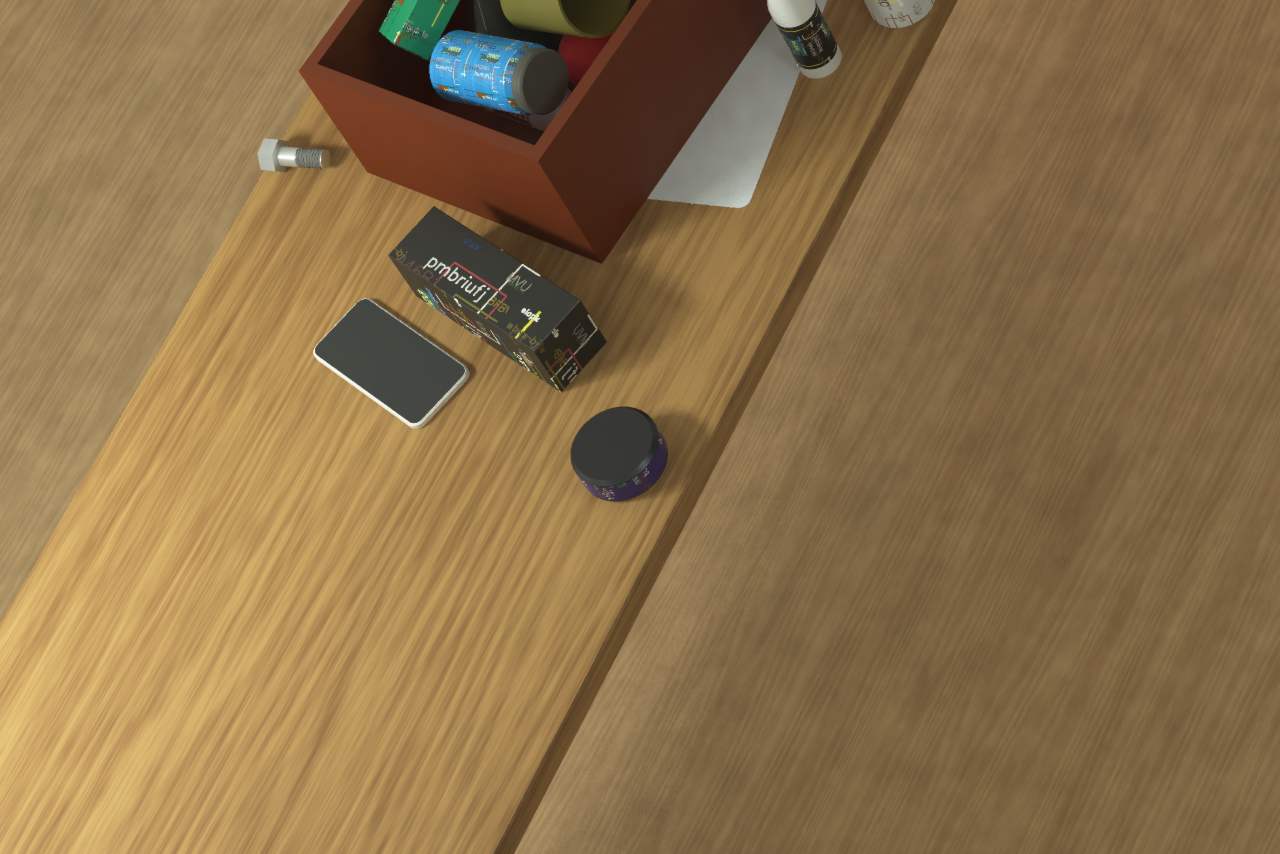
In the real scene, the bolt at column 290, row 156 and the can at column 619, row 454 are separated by 2 feet, point to point.
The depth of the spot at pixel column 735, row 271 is 13 feet.
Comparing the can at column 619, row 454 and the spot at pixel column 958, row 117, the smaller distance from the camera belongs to the can at column 619, row 454.
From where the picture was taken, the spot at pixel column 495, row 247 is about 13 feet away.
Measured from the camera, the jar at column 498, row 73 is 13 feet away.
